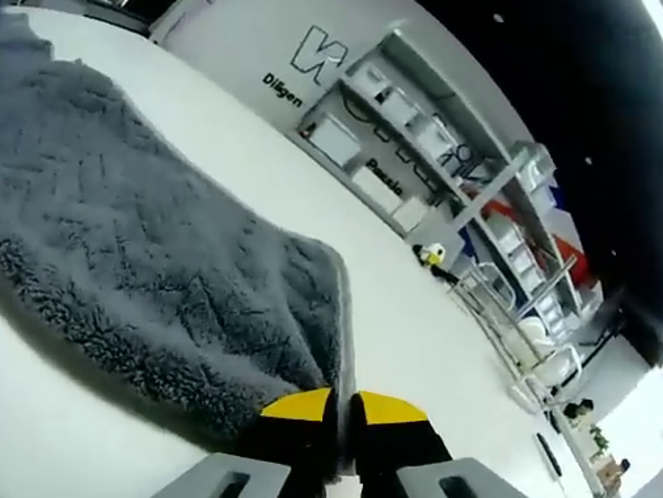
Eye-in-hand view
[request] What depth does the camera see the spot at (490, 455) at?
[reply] Its depth is about 18.8 centimetres.
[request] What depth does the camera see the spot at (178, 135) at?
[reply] Its depth is about 24.1 centimetres.
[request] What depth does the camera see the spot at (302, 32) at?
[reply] Its depth is about 199.9 centimetres.
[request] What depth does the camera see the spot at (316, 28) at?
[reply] Its depth is about 198.9 centimetres.
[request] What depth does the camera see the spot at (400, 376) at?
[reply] Its depth is about 20.0 centimetres.
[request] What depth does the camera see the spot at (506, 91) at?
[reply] Its depth is about 221.8 centimetres.
